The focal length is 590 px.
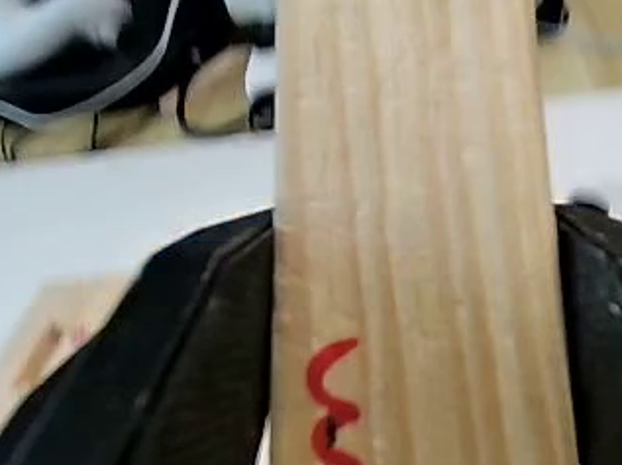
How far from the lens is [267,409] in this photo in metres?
0.087

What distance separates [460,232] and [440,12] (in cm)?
3.5

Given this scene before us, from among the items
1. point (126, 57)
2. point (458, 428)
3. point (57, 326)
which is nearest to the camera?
point (458, 428)

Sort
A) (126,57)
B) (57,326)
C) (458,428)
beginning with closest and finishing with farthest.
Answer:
(458,428)
(57,326)
(126,57)

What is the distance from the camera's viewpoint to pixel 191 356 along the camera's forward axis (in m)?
0.067

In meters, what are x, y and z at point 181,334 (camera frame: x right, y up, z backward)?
(-0.013, -0.011, -0.067)

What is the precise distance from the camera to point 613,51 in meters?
0.467

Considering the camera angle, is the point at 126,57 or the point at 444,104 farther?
the point at 126,57

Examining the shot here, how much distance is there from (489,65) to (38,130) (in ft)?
1.865

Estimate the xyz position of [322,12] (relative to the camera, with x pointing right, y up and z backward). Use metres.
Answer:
(0.002, 0.035, -0.092)

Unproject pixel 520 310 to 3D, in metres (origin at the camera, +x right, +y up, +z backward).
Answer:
(0.028, -0.011, -0.077)

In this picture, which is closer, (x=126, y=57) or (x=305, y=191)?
(x=305, y=191)

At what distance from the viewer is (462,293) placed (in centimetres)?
7.9

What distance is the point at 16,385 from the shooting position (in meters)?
0.336

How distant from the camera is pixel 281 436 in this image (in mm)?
83

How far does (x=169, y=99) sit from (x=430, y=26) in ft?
1.678

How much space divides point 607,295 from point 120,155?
1.577 feet

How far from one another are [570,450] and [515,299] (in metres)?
0.020

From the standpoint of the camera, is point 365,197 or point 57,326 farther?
point 57,326

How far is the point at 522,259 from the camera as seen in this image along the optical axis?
78 millimetres

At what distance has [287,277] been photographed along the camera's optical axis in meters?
0.086

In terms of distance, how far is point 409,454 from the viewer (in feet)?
0.256

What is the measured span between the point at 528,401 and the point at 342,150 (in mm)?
43
